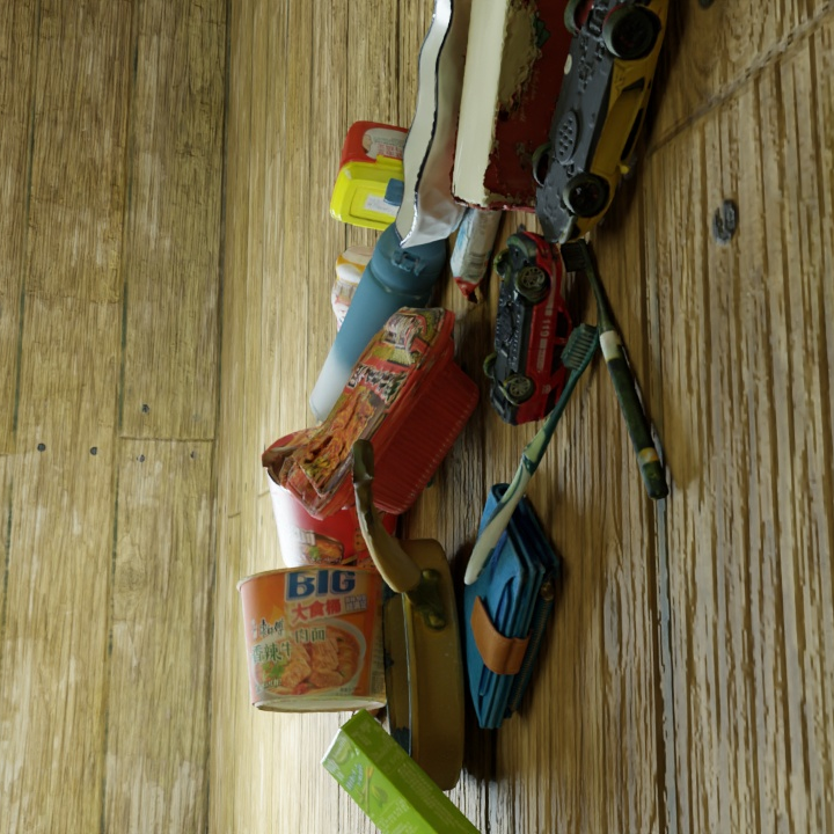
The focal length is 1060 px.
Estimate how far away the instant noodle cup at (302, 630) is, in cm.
95.2
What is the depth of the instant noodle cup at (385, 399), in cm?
84.4
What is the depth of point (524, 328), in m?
0.637
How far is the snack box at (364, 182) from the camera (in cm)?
95.8
